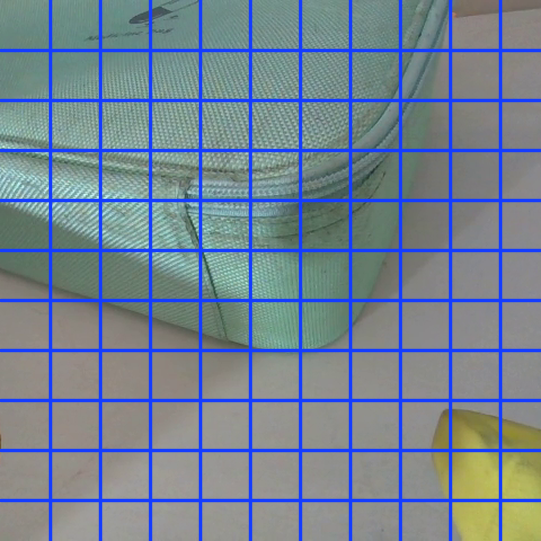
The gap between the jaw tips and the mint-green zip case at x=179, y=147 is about 0.085 meters.
